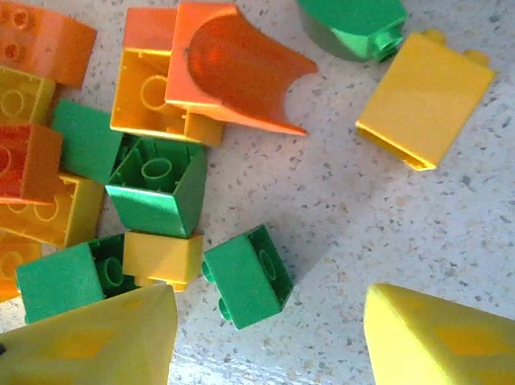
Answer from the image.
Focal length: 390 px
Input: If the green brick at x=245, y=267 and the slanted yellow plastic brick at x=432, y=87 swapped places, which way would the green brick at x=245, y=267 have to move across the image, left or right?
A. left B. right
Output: B
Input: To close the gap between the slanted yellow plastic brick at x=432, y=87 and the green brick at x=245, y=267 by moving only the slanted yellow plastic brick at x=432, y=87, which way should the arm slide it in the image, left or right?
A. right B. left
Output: B
